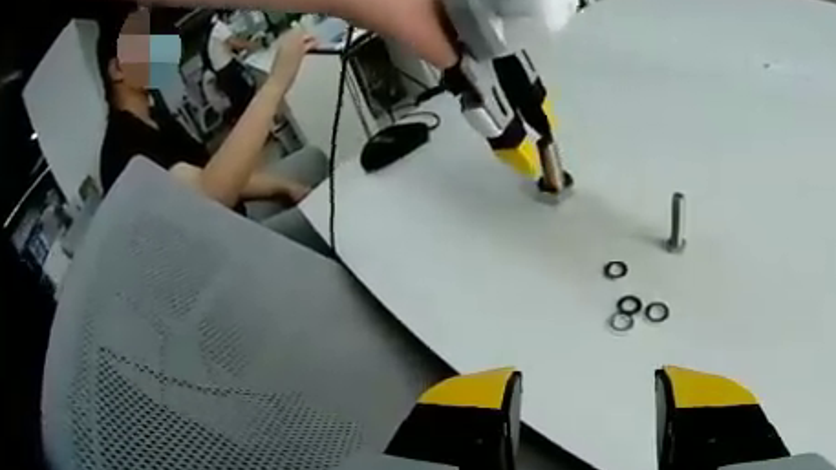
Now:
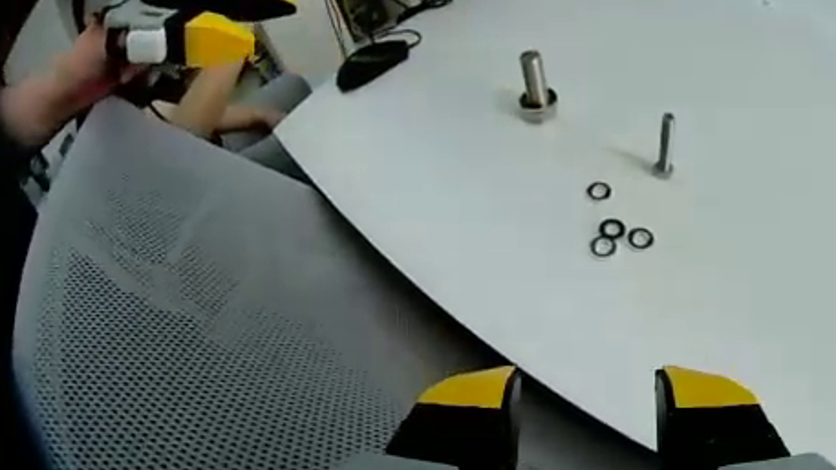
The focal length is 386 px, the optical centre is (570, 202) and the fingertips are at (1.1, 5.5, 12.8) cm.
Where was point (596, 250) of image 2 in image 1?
[615, 325]
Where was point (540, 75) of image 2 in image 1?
[556, 160]
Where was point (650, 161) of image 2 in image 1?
[663, 238]
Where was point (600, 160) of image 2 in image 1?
[616, 239]
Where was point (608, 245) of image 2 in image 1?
[626, 321]
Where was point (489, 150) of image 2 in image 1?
[509, 233]
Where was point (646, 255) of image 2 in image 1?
[663, 327]
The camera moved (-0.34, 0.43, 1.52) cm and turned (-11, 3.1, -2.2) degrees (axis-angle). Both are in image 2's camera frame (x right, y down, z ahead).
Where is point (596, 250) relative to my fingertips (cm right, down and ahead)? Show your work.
Same point in image 1: (615, 325)
Lens distortion: small
With the camera's turn undone = (615, 325) rotated by (11, -3.1, 2.2) degrees = (589, 248)
Shift in x = 589 - 596 = -7 px, too small to triangulate
Depth by eye ≈ 27.3 cm
Right of the camera = (x - centre x) · depth / focal length = (596 - 570) · 27.3 / 386 = 1.8 cm
Down from the camera = (y - centre y) · depth / focal length = (250 - 202) · 27.3 / 386 = 3.4 cm
Offset = (right, down, depth) - fingertips = (1.8, 3.4, 27.3) - (1.1, 5.5, 12.8) = (0.7, -2.1, 14.5) cm
Would the fingertips close on that exact spot? no
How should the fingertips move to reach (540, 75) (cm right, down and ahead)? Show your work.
Same point in image 1: (556, 160)
Lens distortion: small
With the camera's turn undone = (556, 160) rotated by (11, -3.1, 2.2) degrees = (537, 81)
Shift in y = 81 - 75 = 6 px, too small to triangulate
Depth by eye ≈ 32.5 cm
Right of the camera ≈ -2.6 cm
Down from the camera ≈ -11.1 cm
Offset = (right, down, depth) - fingertips = (-2.6, -11.1, 32.5) - (1.1, 5.5, 12.8) = (-3.7, -16.6, 19.7) cm
Would the fingertips close on that exact spot? no
